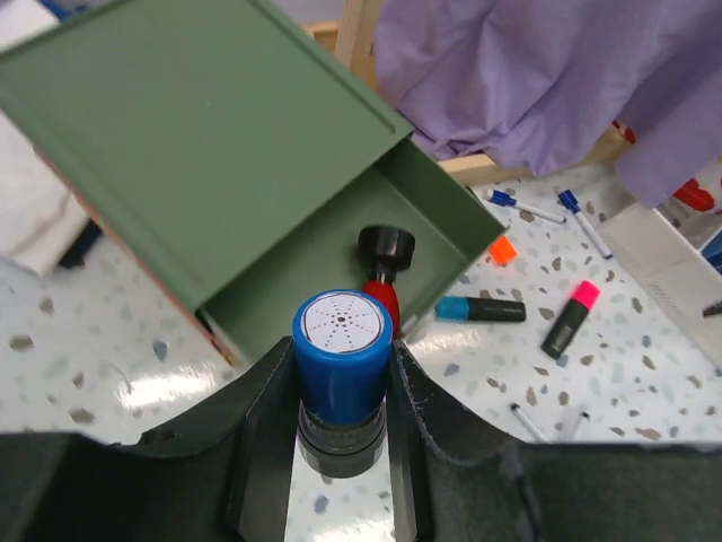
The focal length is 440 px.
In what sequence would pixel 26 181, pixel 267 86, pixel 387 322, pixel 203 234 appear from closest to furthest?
pixel 387 322
pixel 203 234
pixel 267 86
pixel 26 181

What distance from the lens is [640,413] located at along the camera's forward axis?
49.7 centimetres

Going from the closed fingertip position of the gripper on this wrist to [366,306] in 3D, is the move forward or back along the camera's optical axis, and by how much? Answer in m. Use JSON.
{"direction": "back", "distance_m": 0.020}

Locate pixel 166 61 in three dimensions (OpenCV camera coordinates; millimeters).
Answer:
(-130, -137, 280)

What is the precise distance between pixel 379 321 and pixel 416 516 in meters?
0.070

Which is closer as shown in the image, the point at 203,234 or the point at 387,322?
the point at 387,322

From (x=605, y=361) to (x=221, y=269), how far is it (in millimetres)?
461

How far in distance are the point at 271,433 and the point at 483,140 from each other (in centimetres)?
49.1

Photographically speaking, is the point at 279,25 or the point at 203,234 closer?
the point at 203,234

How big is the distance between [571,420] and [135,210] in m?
0.468

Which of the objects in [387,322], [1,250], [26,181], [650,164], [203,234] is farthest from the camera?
[650,164]

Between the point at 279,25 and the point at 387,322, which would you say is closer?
the point at 387,322

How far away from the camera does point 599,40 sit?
0.415 meters

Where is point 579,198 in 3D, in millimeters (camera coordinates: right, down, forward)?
(283, -102, 587)

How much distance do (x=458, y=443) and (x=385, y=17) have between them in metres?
0.540

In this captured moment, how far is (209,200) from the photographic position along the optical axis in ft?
0.835

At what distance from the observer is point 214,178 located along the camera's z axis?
260 mm

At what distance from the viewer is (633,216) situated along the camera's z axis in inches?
20.12

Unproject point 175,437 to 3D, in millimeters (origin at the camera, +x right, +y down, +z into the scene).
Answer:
(-30, 25, 68)

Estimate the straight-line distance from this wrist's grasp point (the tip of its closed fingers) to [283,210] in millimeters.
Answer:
135

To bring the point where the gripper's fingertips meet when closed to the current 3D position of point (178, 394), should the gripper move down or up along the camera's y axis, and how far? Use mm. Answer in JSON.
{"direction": "down", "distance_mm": 90}

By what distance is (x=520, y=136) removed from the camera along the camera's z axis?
51.6cm

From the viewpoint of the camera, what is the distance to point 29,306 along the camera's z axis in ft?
1.370

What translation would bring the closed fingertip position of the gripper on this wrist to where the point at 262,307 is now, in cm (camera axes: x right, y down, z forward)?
(-6.6, -0.1, 15.9)

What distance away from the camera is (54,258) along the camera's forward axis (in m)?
0.406

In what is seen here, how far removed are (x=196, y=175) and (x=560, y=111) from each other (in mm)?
410

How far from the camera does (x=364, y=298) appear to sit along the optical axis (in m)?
0.131
